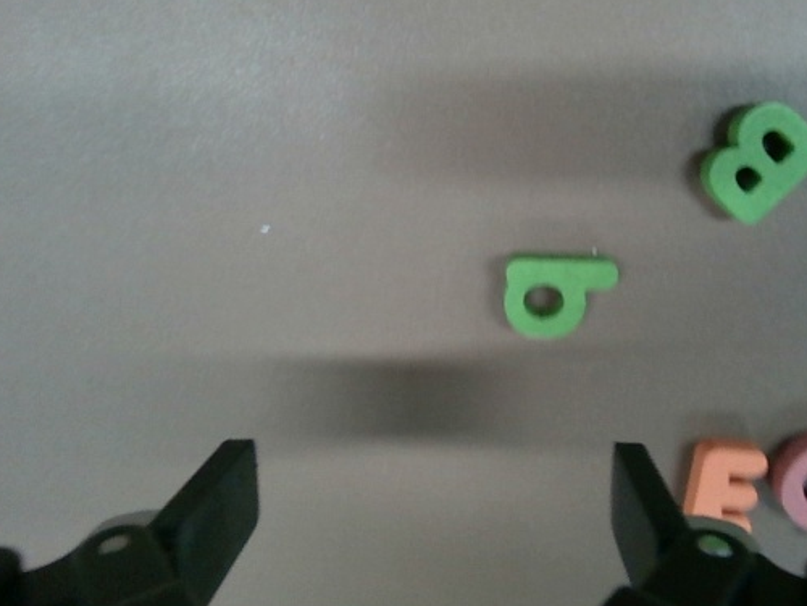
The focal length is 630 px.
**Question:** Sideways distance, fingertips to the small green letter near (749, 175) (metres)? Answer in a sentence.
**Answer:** The side offset from the fingertips to the small green letter near (749, 175) works out to 0.090 m right.

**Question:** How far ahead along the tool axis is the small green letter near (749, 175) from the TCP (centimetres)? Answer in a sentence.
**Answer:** Measured along the approach axis, the fingertips are short of the small green letter near (749, 175) by 2.4 cm.

